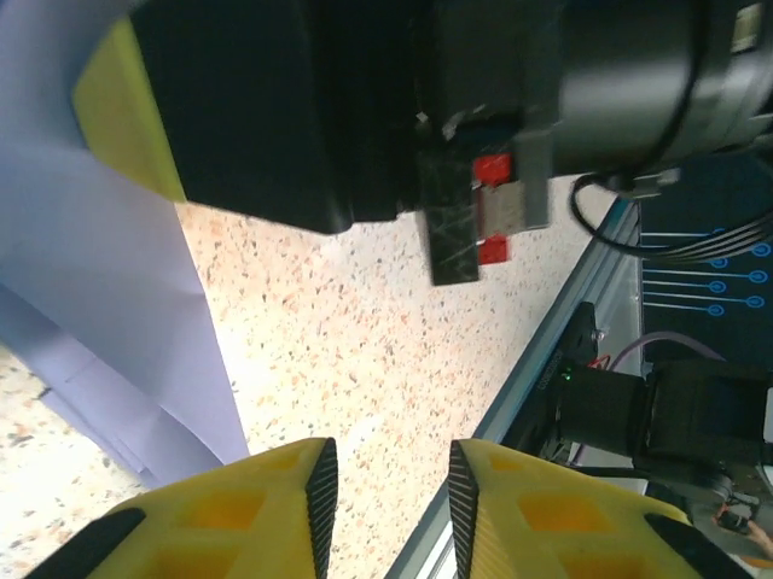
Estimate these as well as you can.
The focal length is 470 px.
Q: lateral offset of the paper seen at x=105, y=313 from the gripper fingers? Give it in centimeters. Roughly is fine.
A: 8 left
